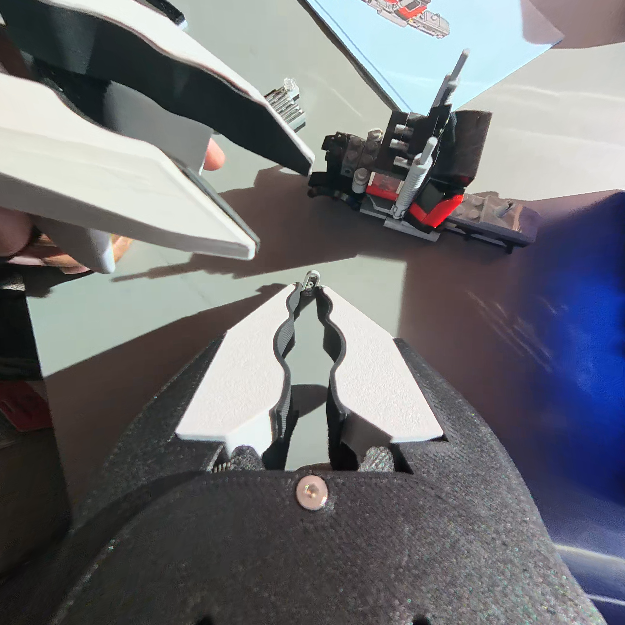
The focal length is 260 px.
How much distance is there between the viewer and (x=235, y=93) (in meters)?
0.08

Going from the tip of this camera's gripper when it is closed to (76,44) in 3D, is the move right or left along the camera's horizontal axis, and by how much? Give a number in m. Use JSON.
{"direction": "left", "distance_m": 0.068}

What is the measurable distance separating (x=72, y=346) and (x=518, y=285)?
10.37 inches

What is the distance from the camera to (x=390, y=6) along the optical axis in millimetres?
184

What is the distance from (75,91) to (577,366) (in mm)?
261

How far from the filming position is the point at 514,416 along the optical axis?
144mm

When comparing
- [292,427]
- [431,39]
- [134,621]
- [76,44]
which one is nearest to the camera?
[134,621]

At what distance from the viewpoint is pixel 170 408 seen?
7.0 centimetres

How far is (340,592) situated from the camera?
0.130 ft

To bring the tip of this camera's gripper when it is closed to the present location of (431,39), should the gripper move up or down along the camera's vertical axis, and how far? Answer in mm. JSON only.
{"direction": "up", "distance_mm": 173}

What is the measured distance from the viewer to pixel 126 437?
63mm

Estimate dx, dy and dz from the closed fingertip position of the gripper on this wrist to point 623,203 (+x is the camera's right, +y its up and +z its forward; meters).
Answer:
(0.194, 0.052, 0.009)

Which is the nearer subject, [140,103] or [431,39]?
[140,103]

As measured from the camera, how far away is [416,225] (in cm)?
14.0

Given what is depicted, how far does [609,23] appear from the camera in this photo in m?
0.18

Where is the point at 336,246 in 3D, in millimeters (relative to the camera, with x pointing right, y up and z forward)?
(14, 40, 160)

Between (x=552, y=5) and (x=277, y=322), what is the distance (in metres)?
0.30

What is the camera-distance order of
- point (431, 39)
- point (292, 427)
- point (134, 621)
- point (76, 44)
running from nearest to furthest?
point (134, 621) < point (76, 44) < point (292, 427) < point (431, 39)

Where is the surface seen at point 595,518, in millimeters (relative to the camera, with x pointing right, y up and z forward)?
(147, -106, 136)

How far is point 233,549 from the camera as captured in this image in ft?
0.14

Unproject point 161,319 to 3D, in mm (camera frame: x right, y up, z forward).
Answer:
(-88, -4, 154)

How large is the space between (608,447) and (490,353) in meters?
0.08

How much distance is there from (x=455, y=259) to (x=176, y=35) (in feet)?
0.52

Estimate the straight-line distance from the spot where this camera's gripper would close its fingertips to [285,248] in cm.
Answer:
3.0

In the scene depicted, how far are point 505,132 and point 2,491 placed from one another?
39.9 centimetres

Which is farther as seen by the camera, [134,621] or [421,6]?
[421,6]
